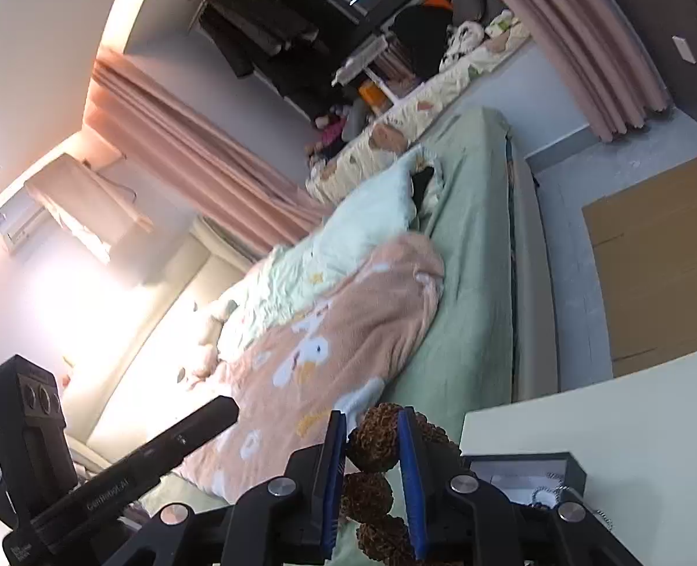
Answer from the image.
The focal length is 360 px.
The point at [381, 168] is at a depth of 179.1 cm.
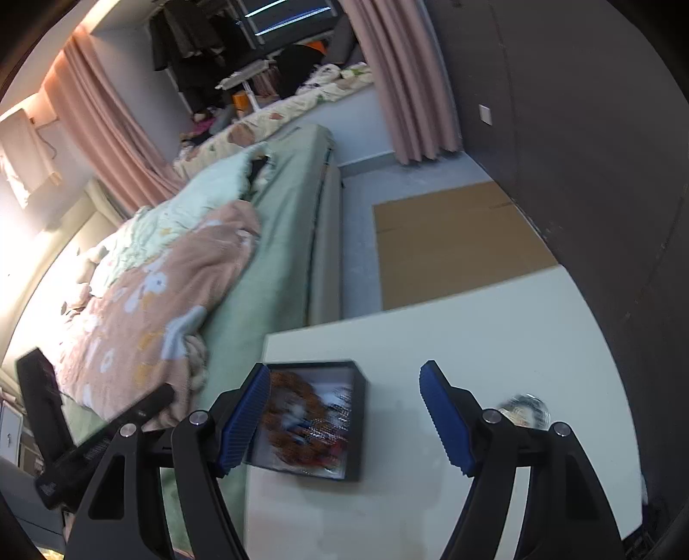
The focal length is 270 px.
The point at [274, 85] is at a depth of 164.5 cm.
